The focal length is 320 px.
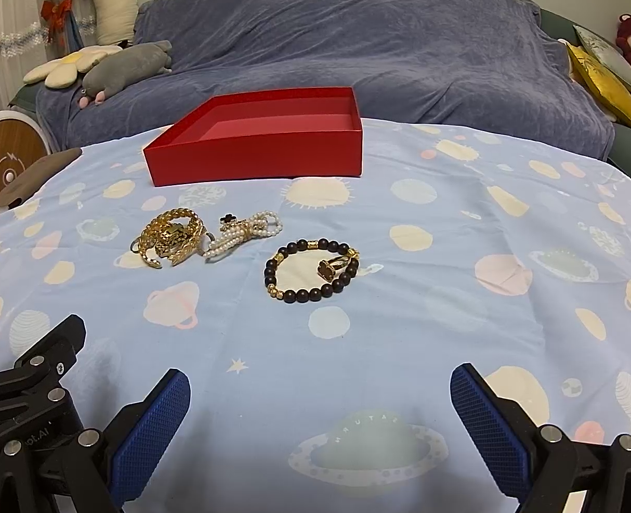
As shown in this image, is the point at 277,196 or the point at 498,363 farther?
the point at 277,196

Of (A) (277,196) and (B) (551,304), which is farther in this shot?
(A) (277,196)

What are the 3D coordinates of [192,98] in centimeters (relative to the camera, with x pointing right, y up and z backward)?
(-38.8, 50.3, -87.2)

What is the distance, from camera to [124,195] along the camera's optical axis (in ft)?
1.074

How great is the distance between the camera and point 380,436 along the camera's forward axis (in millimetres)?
132

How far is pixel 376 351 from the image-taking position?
0.169 m

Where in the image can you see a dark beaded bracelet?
(311, 269)

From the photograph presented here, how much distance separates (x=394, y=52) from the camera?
102.7cm

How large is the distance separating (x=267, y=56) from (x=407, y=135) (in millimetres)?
950

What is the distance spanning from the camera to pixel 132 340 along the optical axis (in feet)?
0.579

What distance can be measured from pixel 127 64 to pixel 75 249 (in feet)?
3.869

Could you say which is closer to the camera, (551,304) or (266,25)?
(551,304)

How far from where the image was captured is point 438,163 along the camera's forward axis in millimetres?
344

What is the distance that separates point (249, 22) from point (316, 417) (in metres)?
1.457

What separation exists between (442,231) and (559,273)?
0.109m

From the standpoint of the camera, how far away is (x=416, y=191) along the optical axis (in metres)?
0.302

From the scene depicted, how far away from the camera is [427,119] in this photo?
32.51 inches

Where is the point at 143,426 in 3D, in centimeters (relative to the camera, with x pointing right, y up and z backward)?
(-4.7, -4.5, -6.9)
